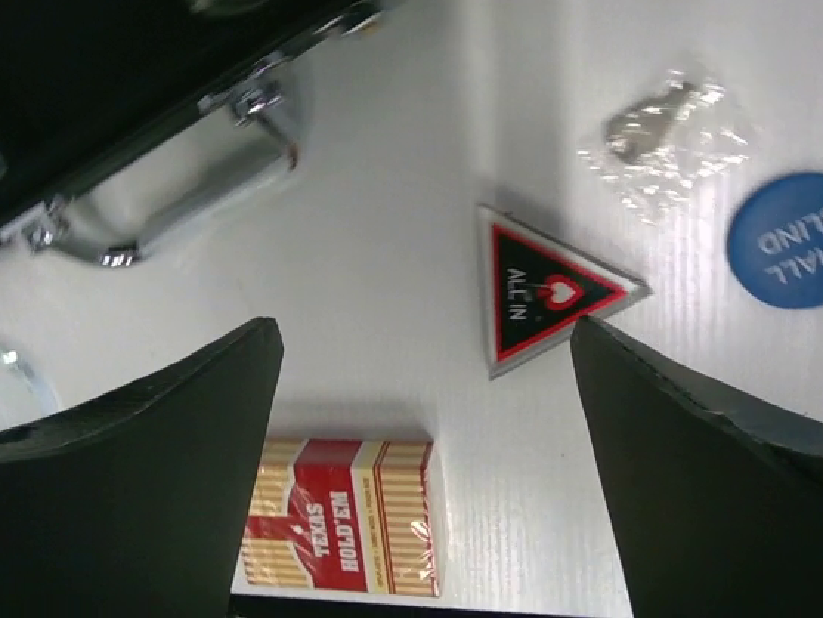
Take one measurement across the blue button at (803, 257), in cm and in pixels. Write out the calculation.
True span ≈ 5.0 cm
Edge pixels: (803, 172), (803, 309)
Span in pixels = 309 − 172 = 137 px
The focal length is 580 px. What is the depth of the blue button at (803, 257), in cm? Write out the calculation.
Depth = focal length × true span / span in pixels = 580 × 5.0 / 137 = 21.2 cm
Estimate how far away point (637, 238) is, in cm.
21.3
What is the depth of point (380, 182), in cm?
22.4
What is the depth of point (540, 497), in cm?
25.0
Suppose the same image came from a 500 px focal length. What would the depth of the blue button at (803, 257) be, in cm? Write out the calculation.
Depth = focal length × true span / span in pixels = 500 × 5.0 / 137 = 18.2 cm
